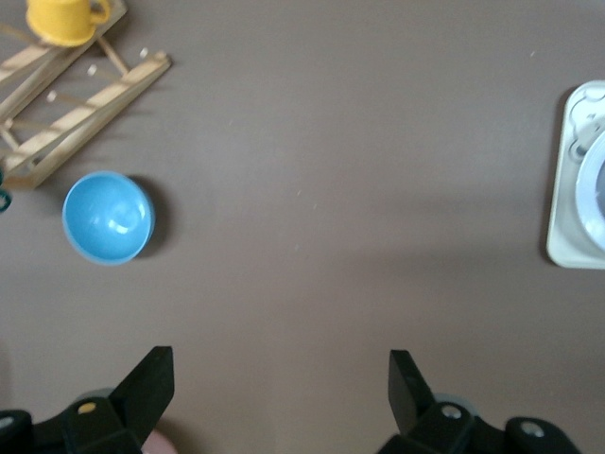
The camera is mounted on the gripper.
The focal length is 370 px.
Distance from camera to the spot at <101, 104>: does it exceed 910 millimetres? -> No.
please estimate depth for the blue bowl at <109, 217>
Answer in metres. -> 0.571 metres.
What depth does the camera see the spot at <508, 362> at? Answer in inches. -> 22.9 inches.
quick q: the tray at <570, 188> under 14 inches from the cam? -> No.
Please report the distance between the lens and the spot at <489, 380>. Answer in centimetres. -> 58.8 centimetres.
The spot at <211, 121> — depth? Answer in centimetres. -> 55.8 centimetres.
